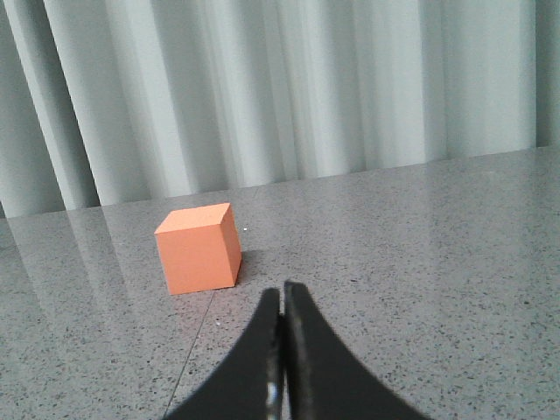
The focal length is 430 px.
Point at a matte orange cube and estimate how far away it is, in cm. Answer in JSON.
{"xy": [199, 247], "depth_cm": 38.1}
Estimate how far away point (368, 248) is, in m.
0.42
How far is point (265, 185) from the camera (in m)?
0.71
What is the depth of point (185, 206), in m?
0.66
